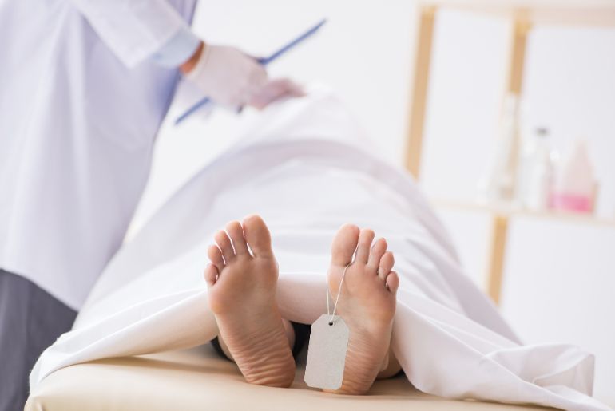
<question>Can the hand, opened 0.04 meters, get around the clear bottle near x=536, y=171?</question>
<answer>No.</answer>
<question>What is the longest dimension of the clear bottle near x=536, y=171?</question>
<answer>0.20 meters.</answer>
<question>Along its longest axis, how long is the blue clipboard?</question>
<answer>0.31 meters.</answer>
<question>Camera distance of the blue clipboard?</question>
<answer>2.16 meters.</answer>
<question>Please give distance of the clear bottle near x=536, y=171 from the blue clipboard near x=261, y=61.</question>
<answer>1.03 meters.</answer>
